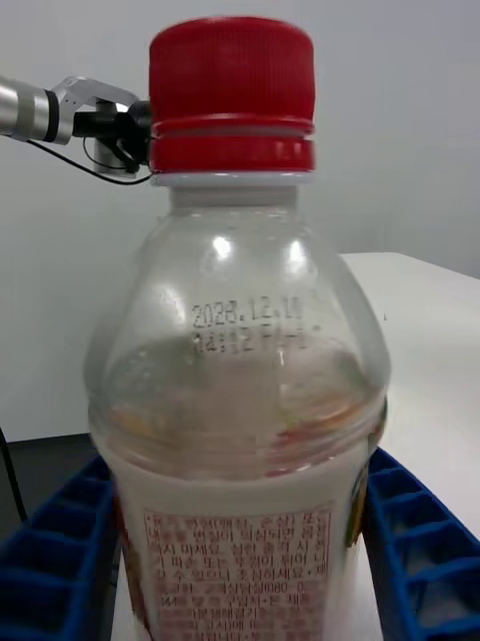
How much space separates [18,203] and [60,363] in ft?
1.81

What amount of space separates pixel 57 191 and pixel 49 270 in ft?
0.83

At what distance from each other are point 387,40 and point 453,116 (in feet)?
1.20

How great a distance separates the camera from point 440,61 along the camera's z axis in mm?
1333

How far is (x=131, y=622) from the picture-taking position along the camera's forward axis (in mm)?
171

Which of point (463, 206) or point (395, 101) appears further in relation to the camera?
point (463, 206)

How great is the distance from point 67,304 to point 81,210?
12.57 inches

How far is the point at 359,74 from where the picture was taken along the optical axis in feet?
4.26

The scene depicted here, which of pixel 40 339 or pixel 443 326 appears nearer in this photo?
pixel 443 326

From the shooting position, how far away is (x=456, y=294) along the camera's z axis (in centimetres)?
63.2

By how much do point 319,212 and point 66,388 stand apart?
1.13 meters

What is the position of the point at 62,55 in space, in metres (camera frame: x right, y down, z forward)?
(-0.484, -0.748, 1.083)

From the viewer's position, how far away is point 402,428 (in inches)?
11.91

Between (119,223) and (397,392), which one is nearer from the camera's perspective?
(397,392)

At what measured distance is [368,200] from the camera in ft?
4.80

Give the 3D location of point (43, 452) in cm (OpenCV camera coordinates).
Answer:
(-72.6, 48.5, 147.2)

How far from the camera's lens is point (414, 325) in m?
0.51

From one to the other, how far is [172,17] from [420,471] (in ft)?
4.30

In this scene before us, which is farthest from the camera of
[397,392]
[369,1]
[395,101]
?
[395,101]

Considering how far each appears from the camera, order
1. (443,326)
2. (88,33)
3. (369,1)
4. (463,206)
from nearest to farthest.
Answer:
(443,326) < (88,33) < (369,1) < (463,206)

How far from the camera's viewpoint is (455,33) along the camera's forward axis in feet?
4.30

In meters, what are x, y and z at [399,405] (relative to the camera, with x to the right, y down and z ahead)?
(0.139, 0.069, 0.333)

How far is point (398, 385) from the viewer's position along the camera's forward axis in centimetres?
36.5
